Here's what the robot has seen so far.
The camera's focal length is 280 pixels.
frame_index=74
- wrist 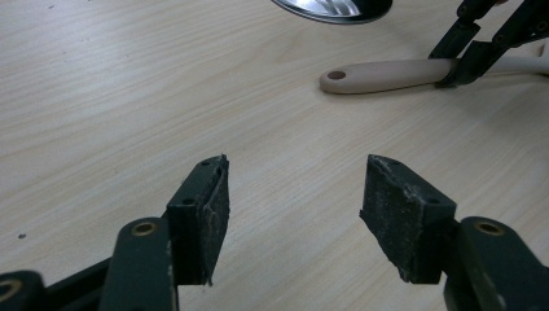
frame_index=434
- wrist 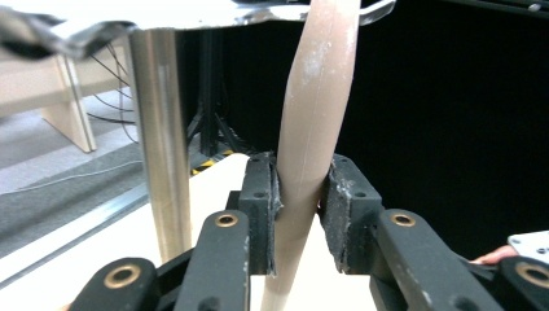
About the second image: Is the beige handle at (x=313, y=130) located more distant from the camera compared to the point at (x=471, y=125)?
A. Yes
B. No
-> B.
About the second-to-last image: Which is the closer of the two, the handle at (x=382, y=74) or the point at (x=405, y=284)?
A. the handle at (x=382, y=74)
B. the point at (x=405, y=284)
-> B.
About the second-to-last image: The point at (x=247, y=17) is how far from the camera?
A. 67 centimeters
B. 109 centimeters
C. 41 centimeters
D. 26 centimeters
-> D.
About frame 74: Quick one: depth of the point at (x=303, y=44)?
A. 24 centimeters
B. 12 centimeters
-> A.
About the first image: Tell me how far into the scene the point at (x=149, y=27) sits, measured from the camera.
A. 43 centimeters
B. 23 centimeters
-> B.
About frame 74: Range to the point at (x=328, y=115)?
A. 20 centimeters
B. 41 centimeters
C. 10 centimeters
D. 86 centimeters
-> A.
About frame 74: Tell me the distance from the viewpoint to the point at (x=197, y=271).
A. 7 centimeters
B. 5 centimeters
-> A.
